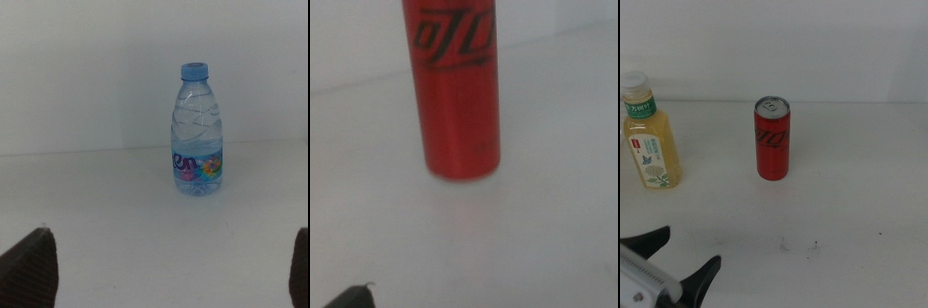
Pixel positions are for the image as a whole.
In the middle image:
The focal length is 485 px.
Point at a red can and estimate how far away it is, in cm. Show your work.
Location: (455, 87)
Opposite edges: (415, 91), (497, 88)
Apparent size = sqrt((497 - 415)^2 + (91 - 88)^2) = 82 px
Actual size: about 5.3 cm
Distance = focal length * actual size / apparent size = 485 * 5.3 / 82 = 31.3 cm
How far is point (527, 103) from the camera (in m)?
0.459
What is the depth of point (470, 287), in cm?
26.5
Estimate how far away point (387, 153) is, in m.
0.391
